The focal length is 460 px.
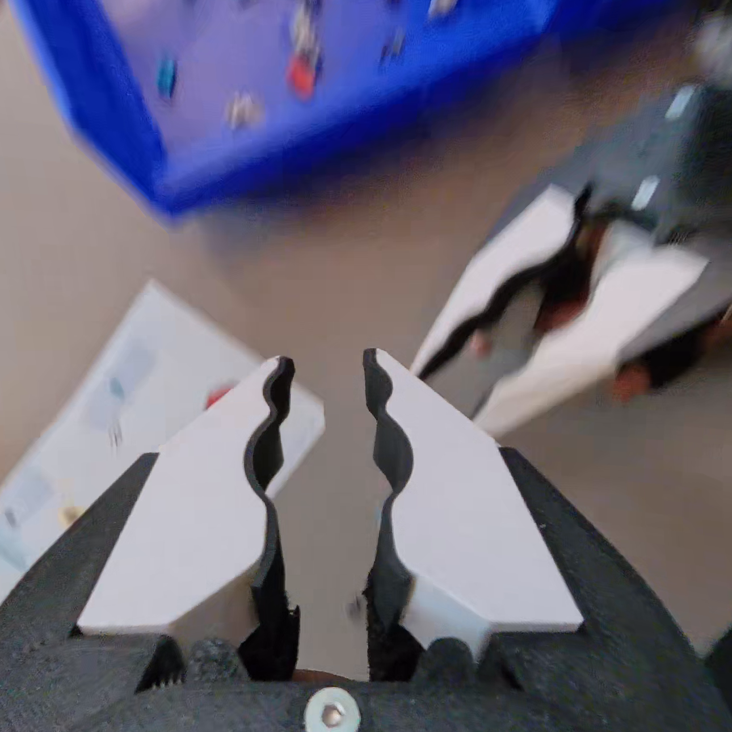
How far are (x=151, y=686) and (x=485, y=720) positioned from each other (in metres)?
0.041

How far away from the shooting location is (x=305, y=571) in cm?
27.8

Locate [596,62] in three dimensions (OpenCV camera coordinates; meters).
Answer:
(0.128, -0.168, 0.290)

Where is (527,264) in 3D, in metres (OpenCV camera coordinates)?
(0.067, -0.041, 0.206)

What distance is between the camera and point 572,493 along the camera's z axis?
29.4cm

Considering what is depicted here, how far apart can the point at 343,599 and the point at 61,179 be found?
1.002 feet

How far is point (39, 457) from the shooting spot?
25.1 cm

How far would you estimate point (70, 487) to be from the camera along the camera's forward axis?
0.252m

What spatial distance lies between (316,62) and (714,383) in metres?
0.302

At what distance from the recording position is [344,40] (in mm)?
272

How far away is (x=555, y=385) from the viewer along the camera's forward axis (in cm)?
17.9

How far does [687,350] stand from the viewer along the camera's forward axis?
0.195m

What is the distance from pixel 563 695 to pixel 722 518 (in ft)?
1.070

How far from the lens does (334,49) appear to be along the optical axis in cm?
27.1

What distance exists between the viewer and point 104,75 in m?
0.214

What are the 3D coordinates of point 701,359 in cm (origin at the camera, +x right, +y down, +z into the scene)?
(20.3, 0.0, 30.0)
